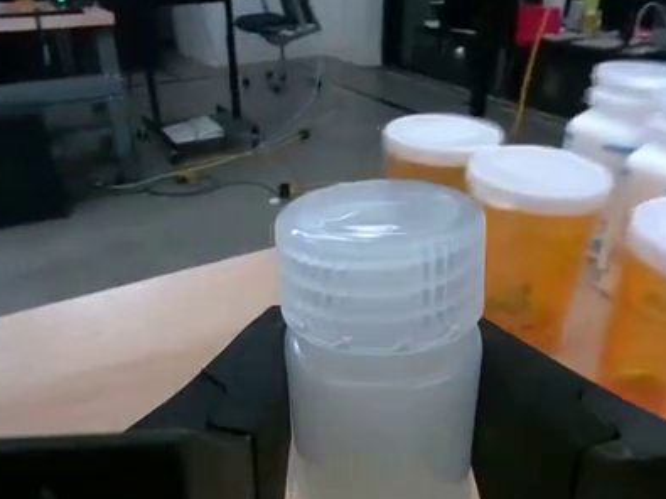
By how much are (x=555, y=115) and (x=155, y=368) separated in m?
2.88

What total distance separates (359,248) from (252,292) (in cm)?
15.5

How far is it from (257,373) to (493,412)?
0.04 meters

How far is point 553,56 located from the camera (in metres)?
2.58

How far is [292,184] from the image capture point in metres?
2.86

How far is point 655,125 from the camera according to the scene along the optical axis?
0.675 ft

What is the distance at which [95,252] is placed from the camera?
2.22 m

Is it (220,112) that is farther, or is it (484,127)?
(220,112)

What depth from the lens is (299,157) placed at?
3187mm

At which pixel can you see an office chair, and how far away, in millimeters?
(284, 9), 3621 millimeters

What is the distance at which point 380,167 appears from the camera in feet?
10.11

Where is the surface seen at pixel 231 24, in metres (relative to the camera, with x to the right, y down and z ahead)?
(-0.629, -1.396, 3.369)

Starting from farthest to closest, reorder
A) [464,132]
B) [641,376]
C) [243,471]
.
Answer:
[464,132], [641,376], [243,471]

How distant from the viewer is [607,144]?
9.05 inches

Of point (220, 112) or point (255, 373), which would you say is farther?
point (220, 112)

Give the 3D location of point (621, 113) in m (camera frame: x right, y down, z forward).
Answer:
(0.120, -0.057, 0.227)

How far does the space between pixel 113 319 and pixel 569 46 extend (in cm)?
259.7

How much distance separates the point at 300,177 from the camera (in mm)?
2931
